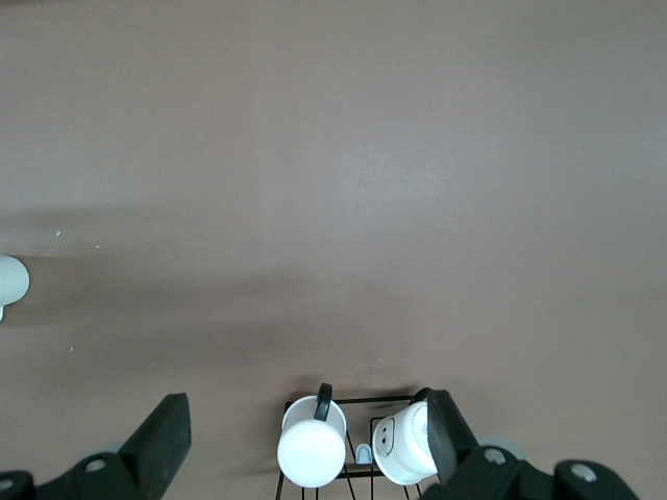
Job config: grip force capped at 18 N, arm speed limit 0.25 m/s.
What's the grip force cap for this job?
The grip force is capped at 18 N.
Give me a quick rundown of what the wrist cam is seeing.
Mostly a plain grey-beige surface, with black gripper fingers coming in at the bottom left and bottom right. Near the bottom there's a black wire rack with white mugs on it, one of them with a face drawn on. Part of another pale, rounded object shows at the left edge.
How far off is the rack at (349, 474) from whoever took this picture? I need it in centimeters. Answer in a sentence.
The distance between the camera and the rack at (349, 474) comes out to 61.4 cm.
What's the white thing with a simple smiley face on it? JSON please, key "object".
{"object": "mug"}
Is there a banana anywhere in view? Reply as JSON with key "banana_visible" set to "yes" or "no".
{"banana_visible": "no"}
